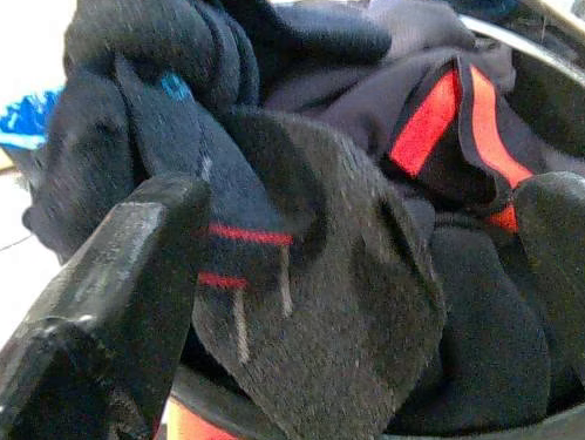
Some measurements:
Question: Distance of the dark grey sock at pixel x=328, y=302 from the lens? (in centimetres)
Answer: Looks like 13.7 centimetres.

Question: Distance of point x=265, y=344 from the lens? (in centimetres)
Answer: Looks like 14.0 centimetres.

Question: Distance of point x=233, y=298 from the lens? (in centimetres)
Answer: Looks like 14.3 centimetres.

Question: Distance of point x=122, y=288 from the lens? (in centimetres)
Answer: Looks like 6.2 centimetres.

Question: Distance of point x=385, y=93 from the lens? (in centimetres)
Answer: Looks like 19.4 centimetres.

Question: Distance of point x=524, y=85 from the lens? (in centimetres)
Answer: Looks like 30.3 centimetres.

